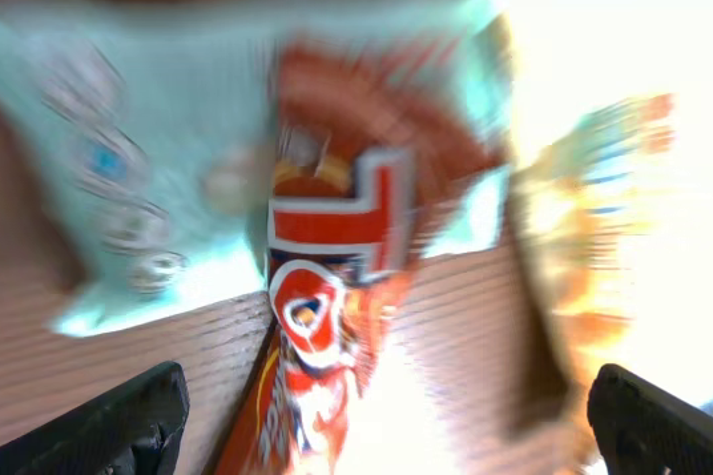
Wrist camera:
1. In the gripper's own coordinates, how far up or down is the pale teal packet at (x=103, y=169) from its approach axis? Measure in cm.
3.9 up
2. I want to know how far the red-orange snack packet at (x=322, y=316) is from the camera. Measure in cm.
10.9
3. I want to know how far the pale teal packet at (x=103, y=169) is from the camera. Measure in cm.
10.9
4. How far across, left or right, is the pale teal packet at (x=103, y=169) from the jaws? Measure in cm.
7.1 left
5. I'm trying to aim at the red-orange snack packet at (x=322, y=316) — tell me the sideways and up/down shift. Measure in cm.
1.5 left and 0.6 up
